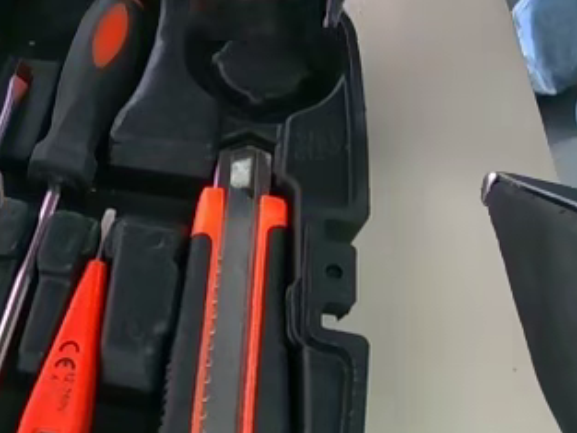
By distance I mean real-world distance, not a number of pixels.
Going straight from the point at (174, 380) to the point at (126, 240) covers 0.04 meters.
Between the point at (233, 2) and the point at (126, 240), the one that comes first in depth is the point at (126, 240).
For the point at (330, 358) versus the point at (476, 69), closer to the camera is the point at (330, 358).
The vector from the point at (330, 358) to the point at (386, 310) has a length of 0.05 meters.
Comparing how far the point at (353, 345) and the point at (386, 310) are from the camera, the farther is the point at (386, 310).
The point at (174, 380) is at a depth of 0.20 meters.
The segment joining the point at (353, 345) and the point at (476, 69) has a length of 0.15 meters.
